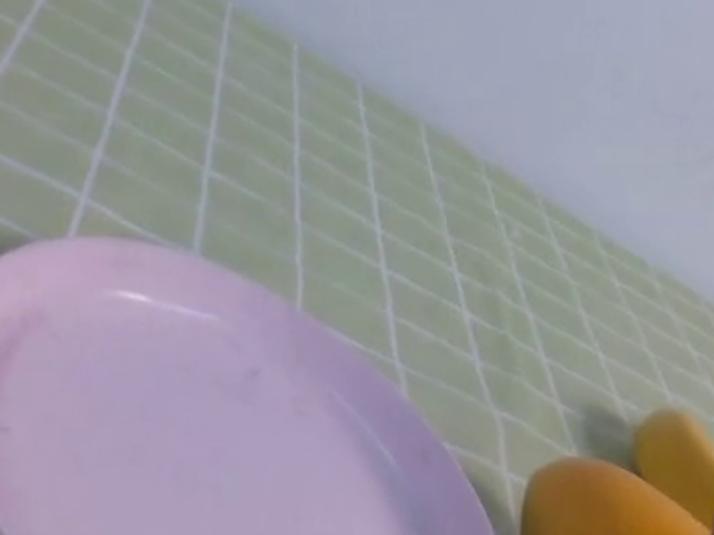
how much behind point (531, 409) is point (696, 230)
0.296 m
Is point (200, 489) located more distant from the camera compared to point (306, 85)?
no
Is it point (180, 232) or point (375, 182) that's closer to the camera?
point (180, 232)
Depth reading at point (308, 471)?
0.396 m
What distance is there between point (308, 471) and point (375, 182)?
0.280 m
